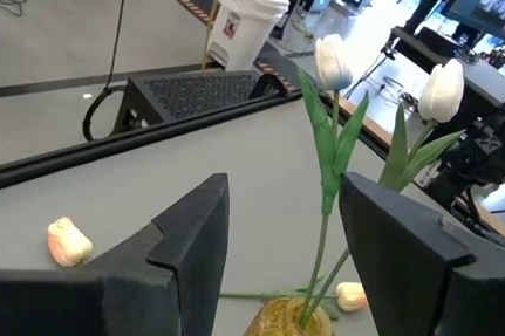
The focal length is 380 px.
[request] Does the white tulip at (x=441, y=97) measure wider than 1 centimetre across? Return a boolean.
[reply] True
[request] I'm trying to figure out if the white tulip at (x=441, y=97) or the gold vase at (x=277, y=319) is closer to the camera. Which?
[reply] The white tulip.
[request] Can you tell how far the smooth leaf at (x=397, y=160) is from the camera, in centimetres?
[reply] 28.6 centimetres.
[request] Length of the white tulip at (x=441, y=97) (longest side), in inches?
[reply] 1.9 inches.
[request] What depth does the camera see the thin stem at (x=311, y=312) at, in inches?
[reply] 12.8 inches.
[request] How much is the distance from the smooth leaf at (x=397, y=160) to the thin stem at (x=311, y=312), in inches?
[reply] 6.0 inches.
